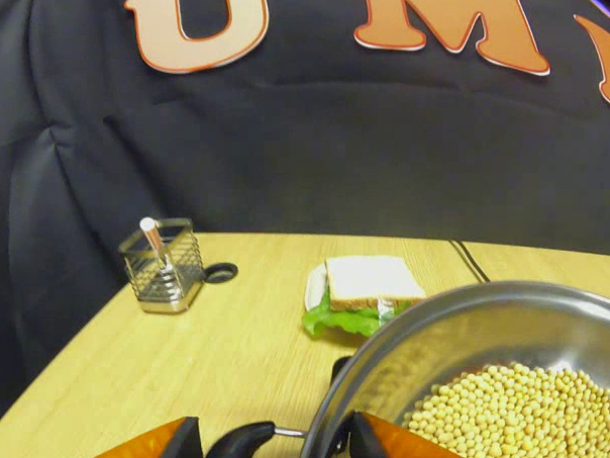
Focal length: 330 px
The camera is separated from the spot at pixel [364, 232] by 61.6 centimetres.
Out of the spot at pixel [127, 102] and the tabletop at pixel [223, 359], closest to the camera is the tabletop at pixel [223, 359].
The range from the camera to the spot at pixel [296, 332] is 34.0 centimetres.
The straight-line distance between the tabletop at pixel [223, 359] and the spot at pixel [68, 327] is 47.6 centimetres.
From the lens, the spot at pixel [423, 176] is about 53.7 centimetres away.
The camera is separated from the spot at pixel [110, 342] by 31.0 centimetres.
The camera depth at the spot at pixel [385, 222] is 59.8 centimetres.
The distance from the spot at pixel [110, 342] to the spot at pixel [127, 102] is 52.7 centimetres.
